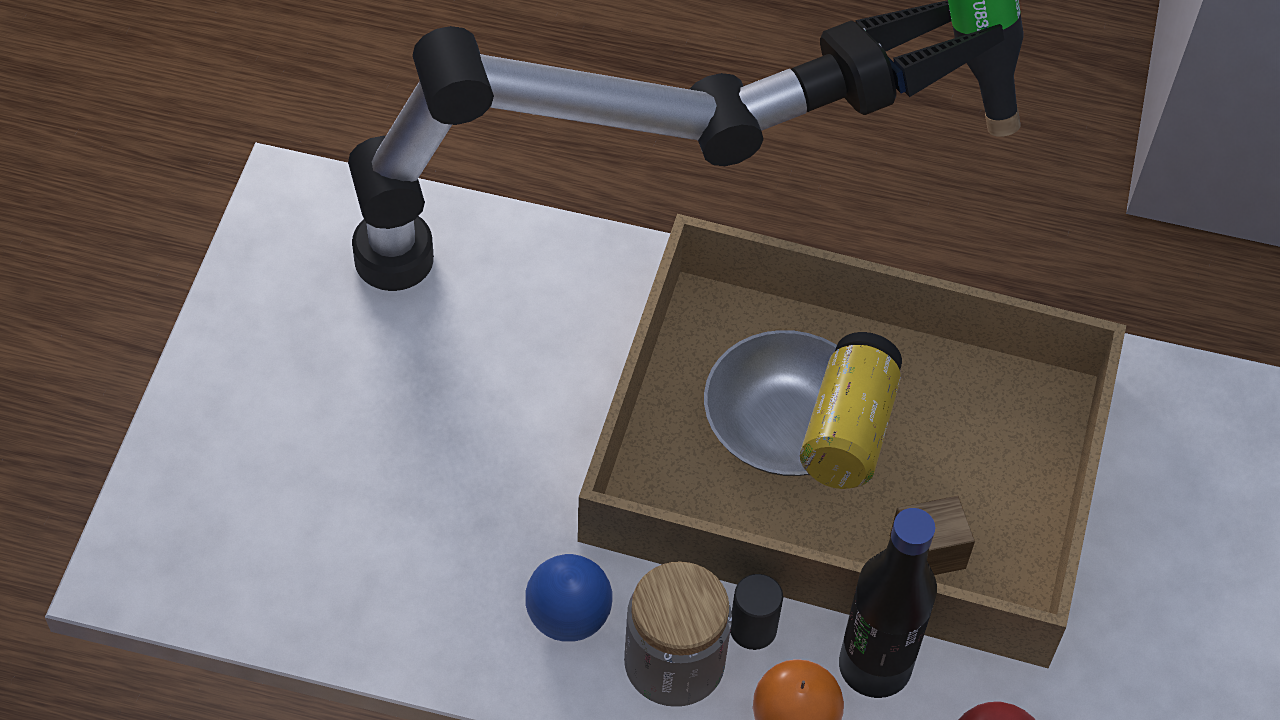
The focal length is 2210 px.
The estimated depth of the bowl near (767, 397) from the camera is 1.9m.
The estimated depth of the jar near (852, 411) from the camera is 1.8m.
The depth of the spot at pixel (1080, 55) is 3.3m.
Along the camera's viewing axis, the bottle near (993, 59) is 1.9m out.
The segment joining the bottle near (993, 59) and the spot at pixel (623, 535) has a length of 0.5m.
